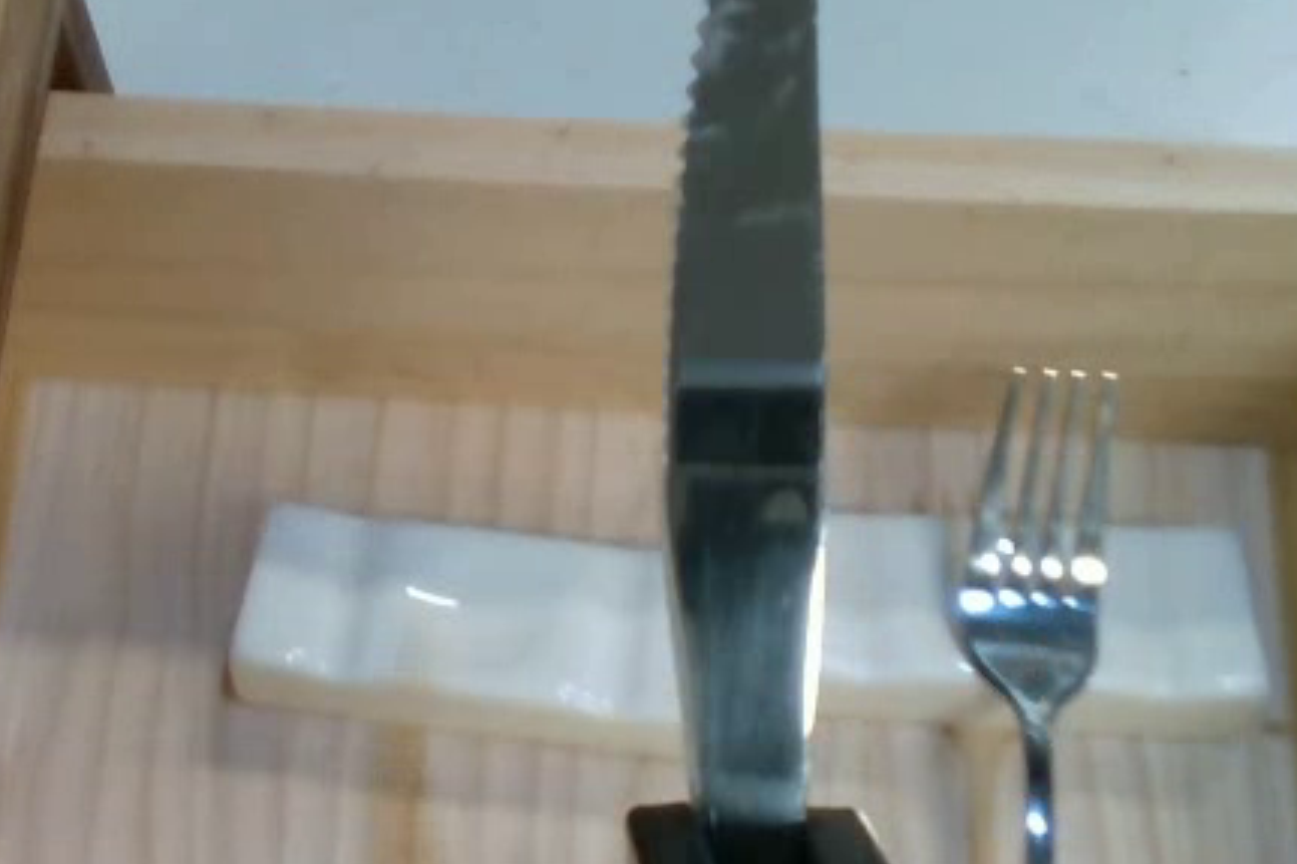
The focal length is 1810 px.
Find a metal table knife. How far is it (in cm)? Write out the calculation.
Location: (744, 320)
Edges: (672, 350), (823, 350)
Apparent size = 823 - 672 = 151 px
Physical size ≈ 1.2 cm
Depth = focal length · physical size / apparent size = 1810 · 1.2 / 151 = 14.4 cm
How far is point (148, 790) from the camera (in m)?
0.398
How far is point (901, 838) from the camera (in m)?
0.386
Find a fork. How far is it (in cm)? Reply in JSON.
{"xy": [1033, 576], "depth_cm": 37.8}
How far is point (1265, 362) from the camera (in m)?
0.386
